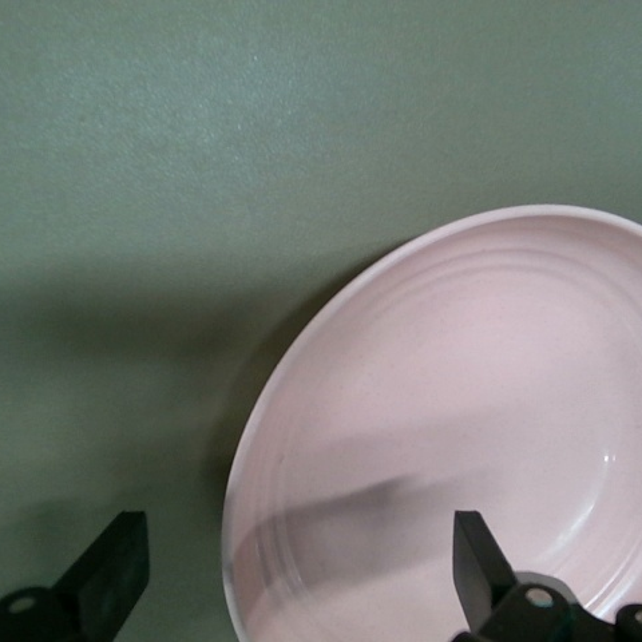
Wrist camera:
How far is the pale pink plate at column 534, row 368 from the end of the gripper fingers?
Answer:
9.9cm
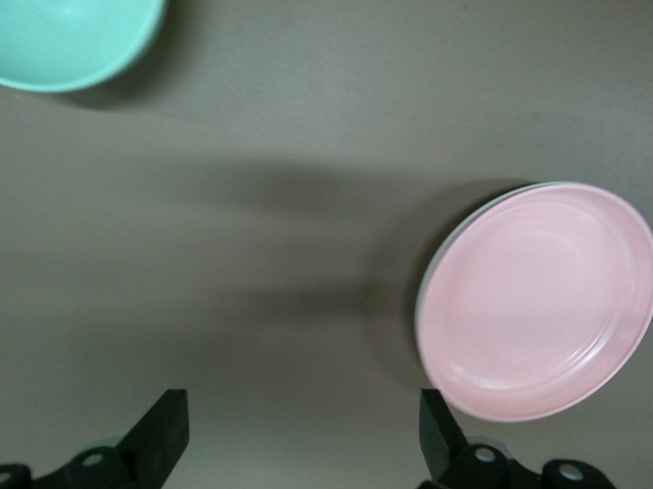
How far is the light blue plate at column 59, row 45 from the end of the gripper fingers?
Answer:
24.8cm
